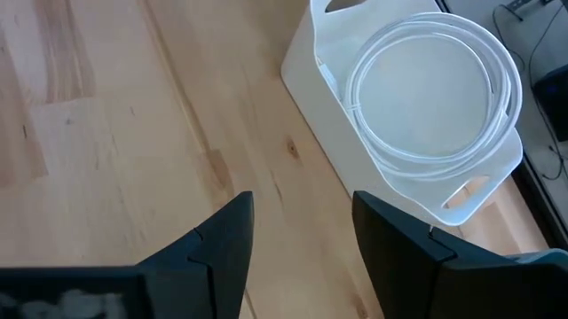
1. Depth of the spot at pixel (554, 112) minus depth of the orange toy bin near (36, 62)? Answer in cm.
Not visible
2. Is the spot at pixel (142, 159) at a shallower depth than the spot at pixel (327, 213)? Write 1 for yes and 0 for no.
1
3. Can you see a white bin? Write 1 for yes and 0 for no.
1
